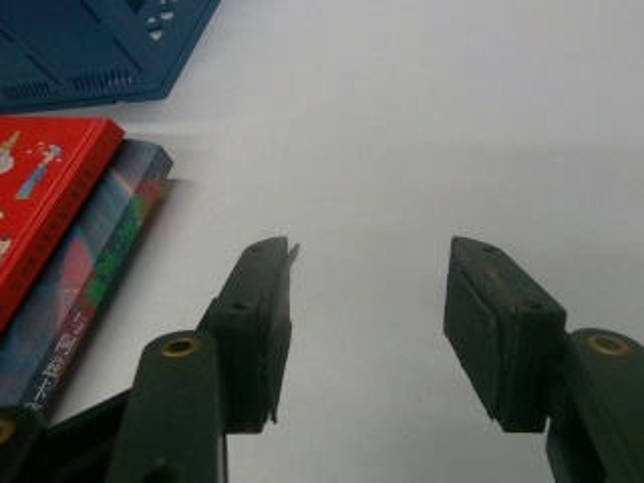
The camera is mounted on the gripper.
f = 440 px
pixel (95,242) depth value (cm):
20.5
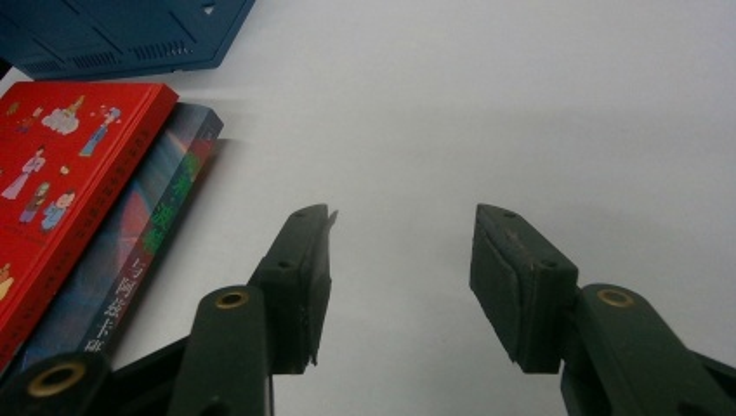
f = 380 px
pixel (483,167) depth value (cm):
16.8
